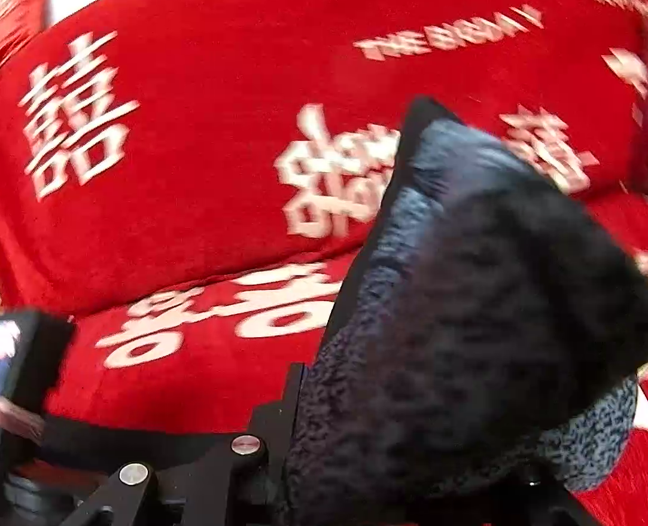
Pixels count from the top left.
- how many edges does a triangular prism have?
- 9 edges
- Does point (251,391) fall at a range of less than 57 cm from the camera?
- yes
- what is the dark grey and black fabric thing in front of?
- It's in front of the red fabric with pale characters printed on it.
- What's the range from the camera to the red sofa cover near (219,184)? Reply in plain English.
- The red sofa cover near (219,184) is at a depth of 47.4 cm.
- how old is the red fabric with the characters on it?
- Can't tell its age from a photo.
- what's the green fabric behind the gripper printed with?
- The fabric is actually red, and it's printed with pale characters and lettering.
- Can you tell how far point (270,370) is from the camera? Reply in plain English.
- The scene depth at point (270,370) is 32.3 cm.
